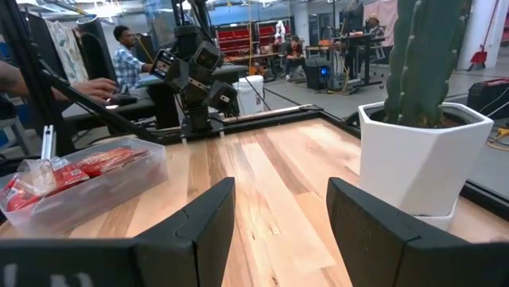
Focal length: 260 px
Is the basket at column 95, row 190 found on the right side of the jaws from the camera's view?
no
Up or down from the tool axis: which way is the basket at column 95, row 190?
Move down.
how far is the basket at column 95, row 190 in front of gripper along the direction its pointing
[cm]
The basket at column 95, row 190 is 28.5 centimetres ahead.
